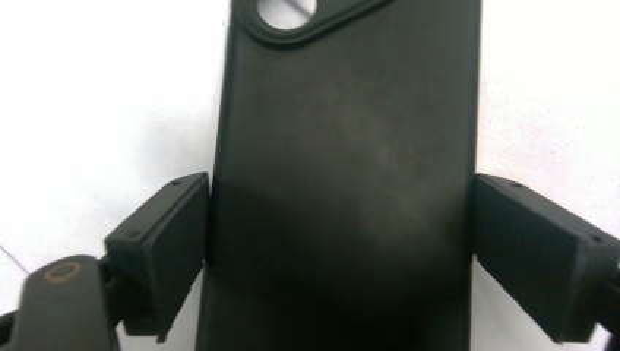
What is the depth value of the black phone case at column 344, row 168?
8.6 cm
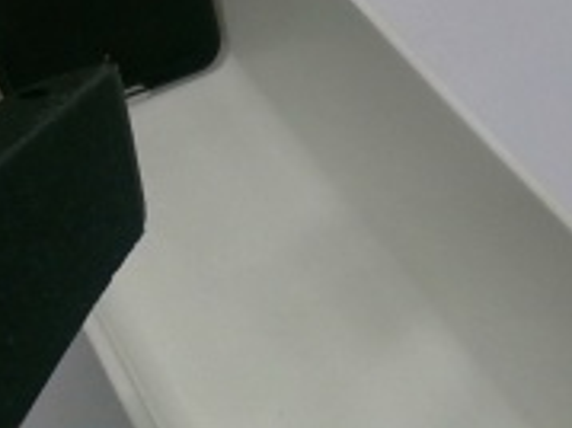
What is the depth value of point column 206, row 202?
25.7 cm
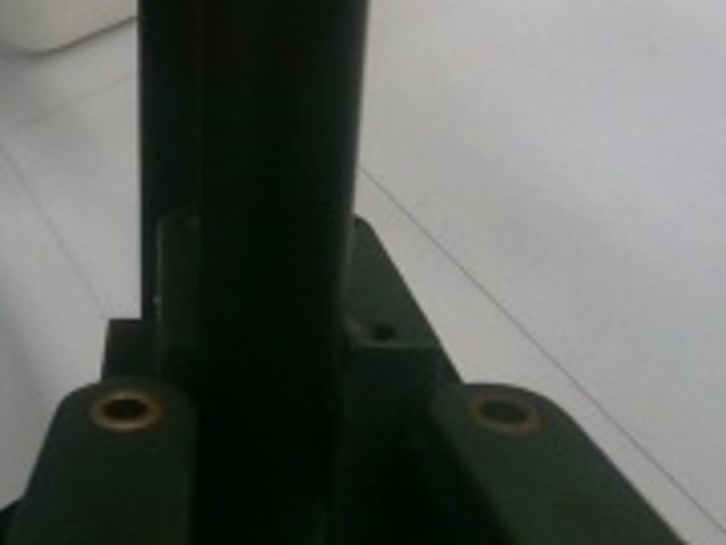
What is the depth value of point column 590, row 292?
25.4 cm
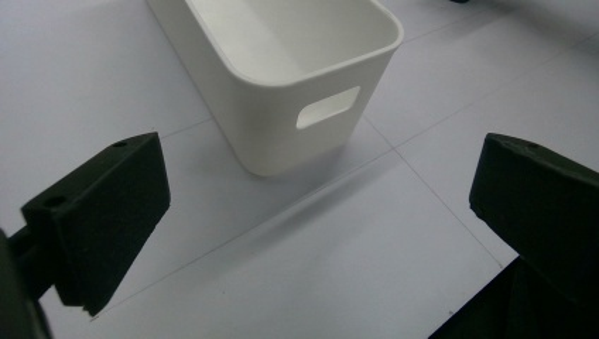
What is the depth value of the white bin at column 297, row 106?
14.9 cm
